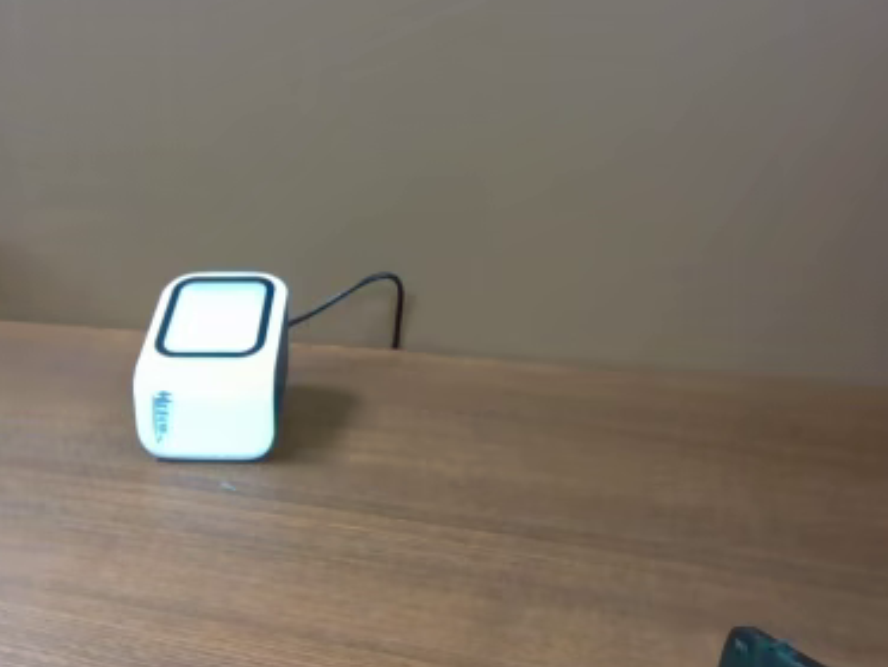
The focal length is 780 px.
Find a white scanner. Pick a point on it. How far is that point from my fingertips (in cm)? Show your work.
Where the fingertips would meet: pixel (341, 662), depth: about 9.5 cm
White scanner: pixel (210, 377), depth: about 47.6 cm
Forward = object depth - fingertip depth = 47.6 - 9.5 = 38.1 cm
Right of the fingertips: about -8.1 cm
Down from the fingertips: about -3.6 cm
Distance = sqrt(forward^2 + right^2 + down^2) = sqrt(38.1^2 + (-8.1)^2 + (-3.6)^2) = 39.1 cm
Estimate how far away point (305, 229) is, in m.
0.63
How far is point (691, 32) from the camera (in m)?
0.50
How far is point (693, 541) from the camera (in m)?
0.41
